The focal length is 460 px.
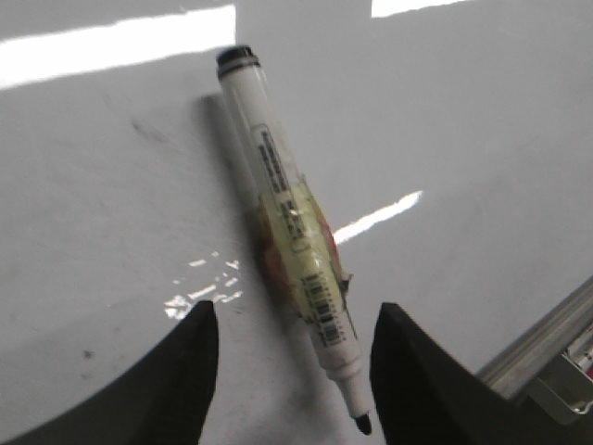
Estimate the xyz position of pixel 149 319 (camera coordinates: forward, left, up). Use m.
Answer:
(0.129, 0.041, -0.032)

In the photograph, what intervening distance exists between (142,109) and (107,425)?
0.326 feet

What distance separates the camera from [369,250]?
0.589 feet

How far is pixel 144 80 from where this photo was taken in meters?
0.142

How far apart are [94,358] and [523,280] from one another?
200 mm

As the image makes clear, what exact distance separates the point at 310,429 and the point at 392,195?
0.308 feet

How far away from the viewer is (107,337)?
0.401ft

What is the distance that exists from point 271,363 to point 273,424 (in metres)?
0.018

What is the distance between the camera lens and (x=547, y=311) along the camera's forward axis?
0.239 metres

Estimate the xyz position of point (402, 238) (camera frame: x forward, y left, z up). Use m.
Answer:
(0.190, -0.044, -0.014)

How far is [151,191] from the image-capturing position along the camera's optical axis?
0.137 metres

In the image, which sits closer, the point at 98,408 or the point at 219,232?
the point at 98,408

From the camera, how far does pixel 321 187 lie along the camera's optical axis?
0.171 m

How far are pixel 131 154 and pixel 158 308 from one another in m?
0.046

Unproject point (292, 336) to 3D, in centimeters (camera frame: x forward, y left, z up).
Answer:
(15.4, 0.2, -4.4)

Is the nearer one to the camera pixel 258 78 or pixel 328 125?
pixel 258 78

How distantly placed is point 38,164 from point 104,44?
0.042 metres

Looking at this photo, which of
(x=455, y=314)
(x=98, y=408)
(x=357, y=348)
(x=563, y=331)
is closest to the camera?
(x=98, y=408)

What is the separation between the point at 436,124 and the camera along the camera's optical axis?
20.9 centimetres

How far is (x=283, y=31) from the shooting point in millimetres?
173

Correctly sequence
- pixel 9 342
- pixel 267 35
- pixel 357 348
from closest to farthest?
1. pixel 9 342
2. pixel 357 348
3. pixel 267 35

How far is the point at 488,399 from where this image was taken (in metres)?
0.075

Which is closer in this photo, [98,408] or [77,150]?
[98,408]
